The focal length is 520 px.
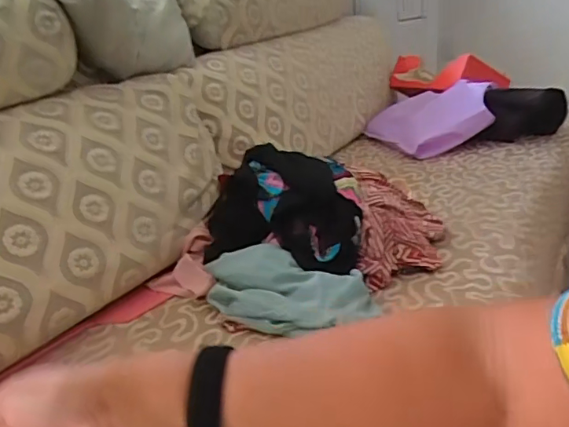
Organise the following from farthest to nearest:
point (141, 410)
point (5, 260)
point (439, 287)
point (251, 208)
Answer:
point (251, 208) → point (439, 287) → point (5, 260) → point (141, 410)

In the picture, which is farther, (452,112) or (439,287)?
(452,112)

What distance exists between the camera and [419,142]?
1.131 metres

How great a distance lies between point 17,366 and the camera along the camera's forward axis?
660mm

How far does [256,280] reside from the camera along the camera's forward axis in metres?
0.732

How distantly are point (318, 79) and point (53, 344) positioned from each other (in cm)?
76.3

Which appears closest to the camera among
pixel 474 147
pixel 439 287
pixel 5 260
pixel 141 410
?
pixel 141 410

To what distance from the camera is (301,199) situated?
770 mm

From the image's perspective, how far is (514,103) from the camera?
1.082 meters

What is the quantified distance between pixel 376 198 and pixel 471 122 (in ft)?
1.415

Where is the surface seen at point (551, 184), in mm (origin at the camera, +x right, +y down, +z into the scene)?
(502, -55, 987)

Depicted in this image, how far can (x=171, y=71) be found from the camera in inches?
39.62

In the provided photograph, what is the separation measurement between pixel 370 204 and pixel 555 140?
0.607m

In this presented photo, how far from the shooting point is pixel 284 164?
2.672 ft

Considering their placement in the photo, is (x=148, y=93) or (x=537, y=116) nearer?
(x=148, y=93)

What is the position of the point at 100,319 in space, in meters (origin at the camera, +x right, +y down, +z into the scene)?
(-0.263, 0.153, 0.752)

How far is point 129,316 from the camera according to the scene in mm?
776

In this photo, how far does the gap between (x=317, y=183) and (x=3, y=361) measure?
18.63 inches

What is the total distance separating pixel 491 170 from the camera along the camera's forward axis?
102.8cm

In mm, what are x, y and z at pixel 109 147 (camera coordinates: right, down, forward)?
(-274, -104, 821)

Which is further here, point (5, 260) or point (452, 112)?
point (452, 112)

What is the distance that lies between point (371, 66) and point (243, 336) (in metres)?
0.783

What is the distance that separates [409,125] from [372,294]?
0.575 m
